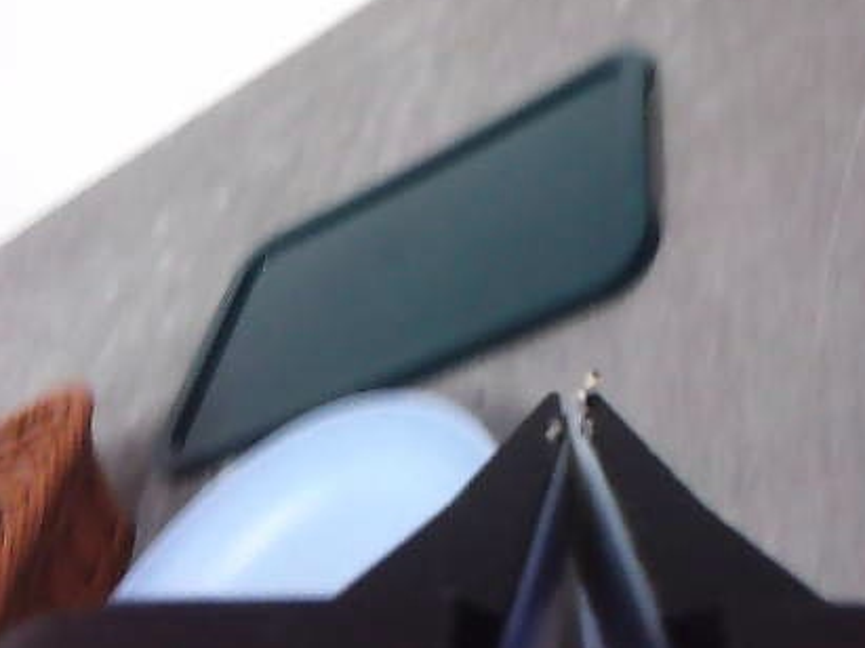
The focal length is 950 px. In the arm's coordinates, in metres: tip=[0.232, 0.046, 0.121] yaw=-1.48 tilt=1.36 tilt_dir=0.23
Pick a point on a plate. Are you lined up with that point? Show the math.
Plate: at (314, 501)
Going straight down, the gripper lands: below the image
Gap right in the image: about -0.172 m
Gap up in the image: about 0.135 m
Image right, in the arm's axes = (cos(yaw), sin(yaw)) = (cos(-1.48), sin(-1.48)) = (0.091, -0.996)
Image up, in the arm's axes = (-sin(yaw), cos(yaw)) = (0.996, 0.091)
Move = gap right * image right + gap up * image up = -0.172 * (0.091, -0.996) + 0.135 * (0.996, 0.091) = (0.119, 0.184) m
Target = tip + move = (0.232, 0.046) + (0.119, 0.184) = (0.351, 0.230) m
Length of the move = sqrt(0.119^2 + 0.184^2) = 0.219 m
Lined up (within 0.02 m)? 0.219 >= 0.02, so no
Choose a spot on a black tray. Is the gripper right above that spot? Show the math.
Black tray: at (440, 257)
Going straight down, the gripper lands: below the image
Gap right in the image: about -0.130 m
Gap up in the image: about 0.244 m
Image right, in the arm's axes = (cos(yaw), sin(yaw)) = (cos(-1.48), sin(-1.48)) = (0.091, -0.996)
Image up, in the arm's axes = (-sin(yaw), cos(yaw)) = (0.996, 0.091)
Move = gap right * image right + gap up * image up = -0.130 * (0.091, -0.996) + 0.244 * (0.996, 0.091) = (0.231, 0.152) m
Target = tip + move = (0.232, 0.046) + (0.231, 0.152) = (0.463, 0.198) m
Length of the move = sqrt(0.231^2 + 0.152^2) = 0.277 m
Lined up (within 0.02 m)? 0.277 >= 0.02, so no
